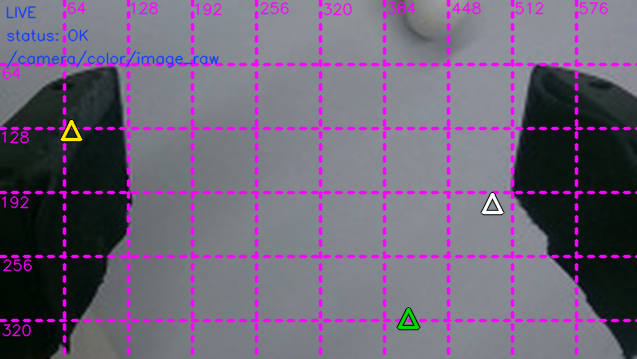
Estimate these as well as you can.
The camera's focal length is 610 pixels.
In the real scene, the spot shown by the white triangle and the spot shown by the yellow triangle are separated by 20.0cm, point to point.
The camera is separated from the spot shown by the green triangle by 24.2cm.
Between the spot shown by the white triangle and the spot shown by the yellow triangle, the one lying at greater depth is the spot shown by the white triangle.
